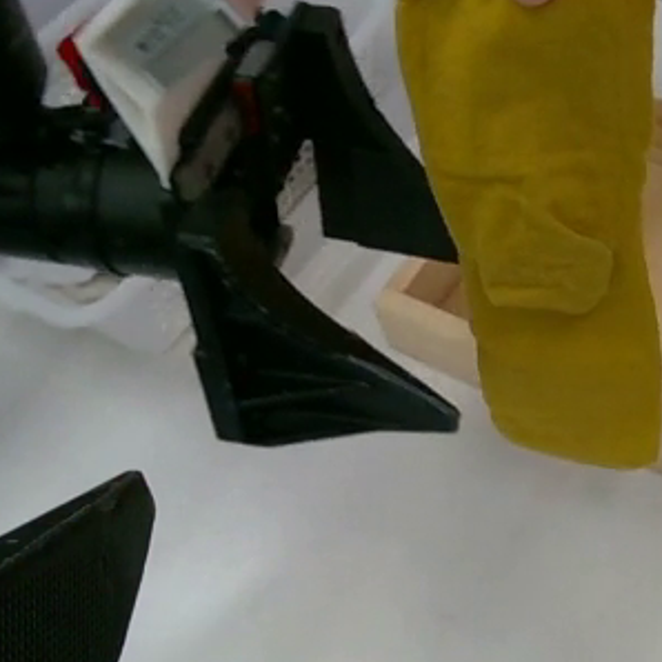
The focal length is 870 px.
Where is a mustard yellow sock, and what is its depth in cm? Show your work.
Position in the image: (534, 105)
Edge pixels: (432, 179), (645, 176)
Apparent size = √((645 − 432)² + (179 − 176)²) = 213 px
Real size ≈ 6.3 cm
Distance from the camera = focal length × real size ÷ apparent size = 870 × 6.3 ÷ 213 = 25.7 cm
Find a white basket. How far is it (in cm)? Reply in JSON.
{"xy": [138, 312], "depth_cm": 55.6}
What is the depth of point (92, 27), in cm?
23.0
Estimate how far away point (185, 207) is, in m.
0.27
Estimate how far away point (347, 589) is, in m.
0.50
